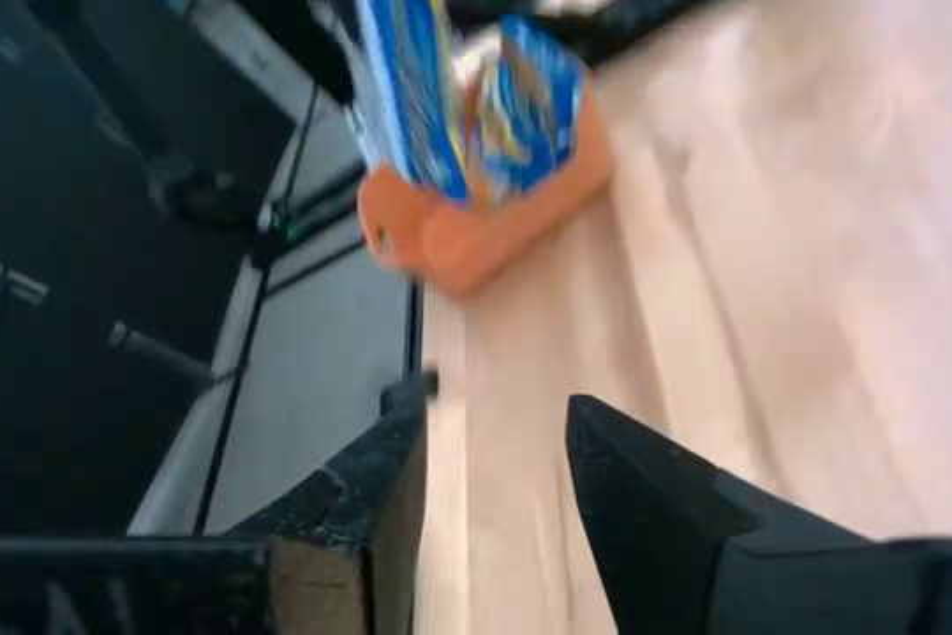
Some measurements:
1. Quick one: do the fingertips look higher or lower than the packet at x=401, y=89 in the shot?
Lower.
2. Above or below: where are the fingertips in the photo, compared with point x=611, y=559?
Above.
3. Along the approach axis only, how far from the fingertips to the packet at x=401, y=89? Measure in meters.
0.20 meters.
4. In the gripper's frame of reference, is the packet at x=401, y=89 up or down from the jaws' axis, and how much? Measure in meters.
Up 0.06 meters.
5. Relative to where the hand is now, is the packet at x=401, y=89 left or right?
Left.
